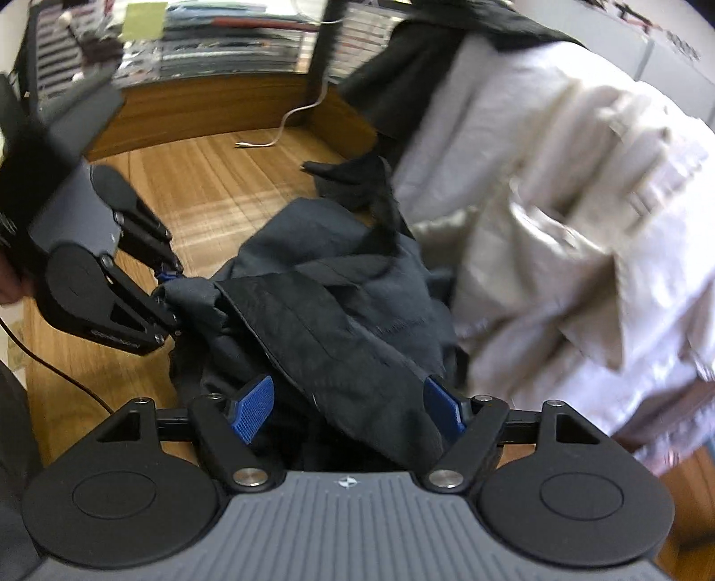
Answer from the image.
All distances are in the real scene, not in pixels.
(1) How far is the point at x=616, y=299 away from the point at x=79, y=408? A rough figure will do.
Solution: about 0.46 metres
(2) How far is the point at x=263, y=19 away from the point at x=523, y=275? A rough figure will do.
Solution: about 0.64 metres
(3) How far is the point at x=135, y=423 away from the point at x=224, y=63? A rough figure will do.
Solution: about 0.66 metres
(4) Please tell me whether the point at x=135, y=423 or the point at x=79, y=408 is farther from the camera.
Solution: the point at x=79, y=408
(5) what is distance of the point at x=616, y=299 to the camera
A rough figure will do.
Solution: about 0.21 metres
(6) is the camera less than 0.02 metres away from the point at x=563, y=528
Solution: nope
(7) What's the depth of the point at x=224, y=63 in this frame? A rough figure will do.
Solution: about 0.49 metres
